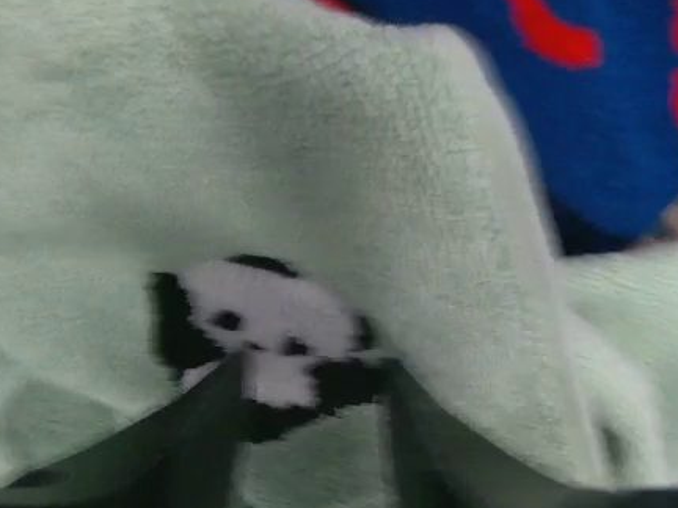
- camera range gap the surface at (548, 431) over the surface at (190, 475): 0.027 meters
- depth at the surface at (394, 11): 0.118 meters
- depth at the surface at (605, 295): 0.146 meters
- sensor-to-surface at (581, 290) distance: 0.144 meters
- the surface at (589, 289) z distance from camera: 0.145 meters
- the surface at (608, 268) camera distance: 0.149 meters
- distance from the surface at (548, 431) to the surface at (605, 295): 0.045 meters
